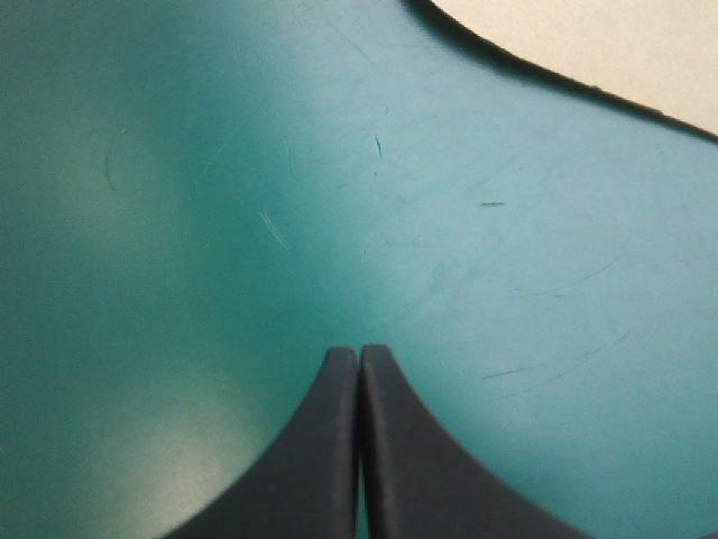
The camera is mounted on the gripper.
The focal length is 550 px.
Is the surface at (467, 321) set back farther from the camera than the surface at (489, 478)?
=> Yes
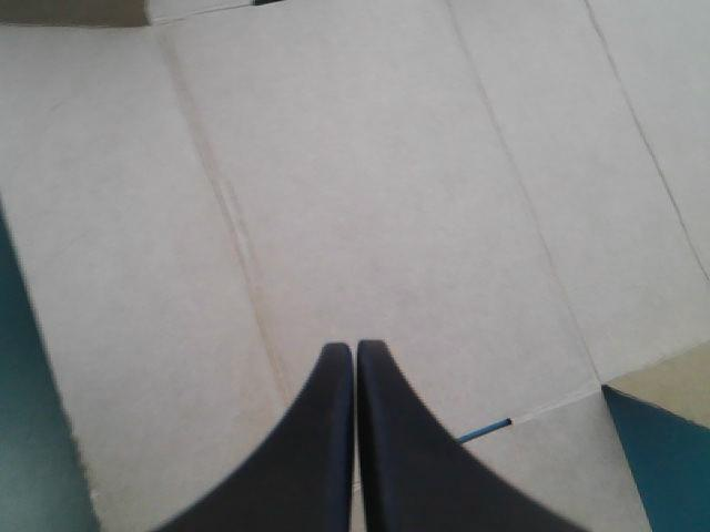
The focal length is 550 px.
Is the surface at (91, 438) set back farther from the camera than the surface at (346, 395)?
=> Yes
